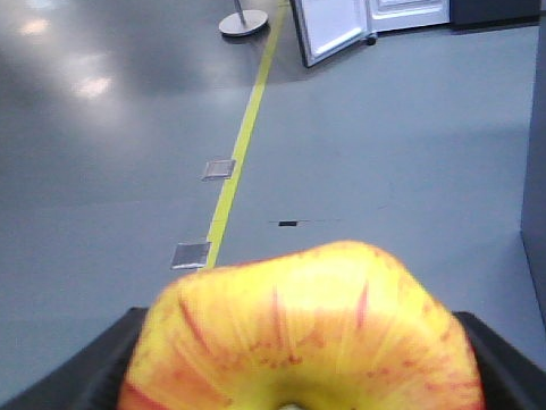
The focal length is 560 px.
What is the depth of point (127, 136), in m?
2.46
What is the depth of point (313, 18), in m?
2.39
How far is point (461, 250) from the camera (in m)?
1.64
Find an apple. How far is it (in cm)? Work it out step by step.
Location: (301, 376)
Edges: (127, 371), (477, 371)
Apparent size = 477 − 127 = 350 px
Actual size ≈ 5.8 cm
Depth = focal length × actual size / apparent size = 560 × 5.8 / 350 = 9.3 cm
